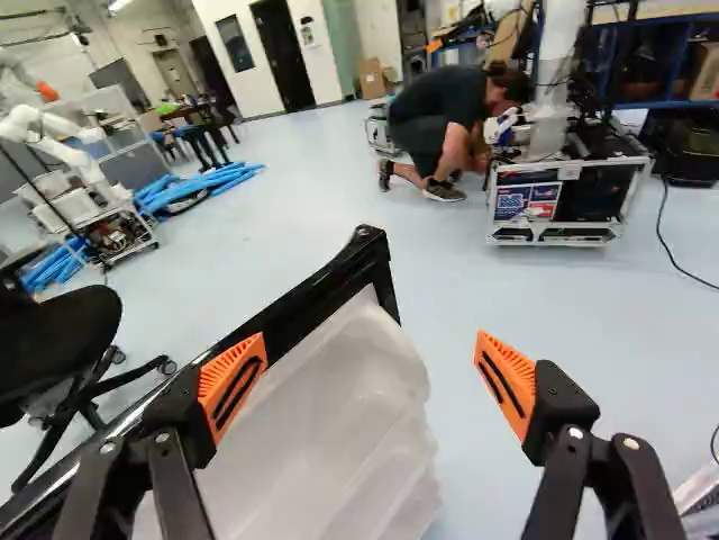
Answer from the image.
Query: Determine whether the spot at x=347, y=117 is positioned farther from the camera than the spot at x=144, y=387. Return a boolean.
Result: true
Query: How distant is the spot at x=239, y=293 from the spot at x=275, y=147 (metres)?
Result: 3.62
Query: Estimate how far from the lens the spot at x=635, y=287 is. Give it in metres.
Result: 1.07
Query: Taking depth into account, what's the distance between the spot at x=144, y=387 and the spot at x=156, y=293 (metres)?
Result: 0.82
